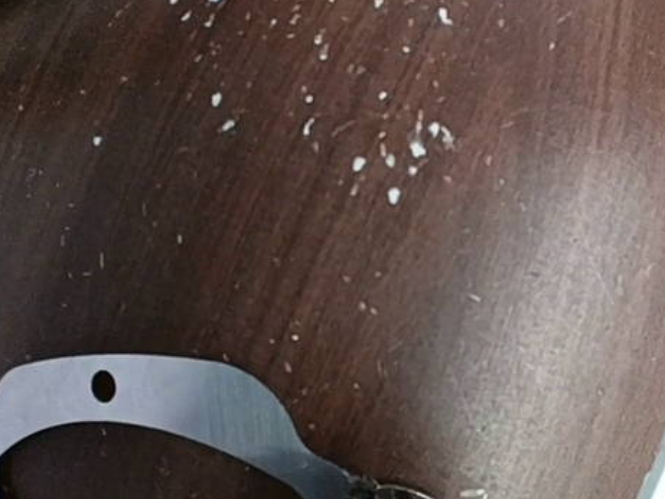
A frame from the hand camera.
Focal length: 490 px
**Question:** How far are the surface at <659, 395> and the surface at <421, 65> from each other? (Unit: cm) Format: JSON
**Answer:** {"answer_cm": 12.3}

**Question:** How far are the surface at <170, 241> and the surface at <169, 365> from each other? (Unit: cm) Format: JSON
**Answer:** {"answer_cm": 3.5}

**Question:** How far are the surface at <12, 72> and the surface at <160, 114> from each other? (Unit: cm) Format: JSON
**Answer:** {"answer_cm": 7.4}

**Question:** Tell me the distance between the camera and the surface at <659, 395>. (Unit: cm) Format: JSON
**Answer:** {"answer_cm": 11.7}

**Question:** I'm checking: the surface at <170, 241> further than 25cm from the camera? Format: JSON
**Answer:** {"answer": false}

**Question:** If I'm looking through this camera, how far away is the surface at <169, 365>? (Unit: cm) Format: JSON
**Answer:** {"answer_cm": 12.9}

**Question:** What's the range from the camera to the surface at <421, 65>? (Unit: cm) Format: JSON
**Answer:** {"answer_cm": 13.6}

**Question:** Estimate the camera's range to the surface at <413, 137>. (Unit: cm) Format: JSON
**Answer:** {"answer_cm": 13.3}

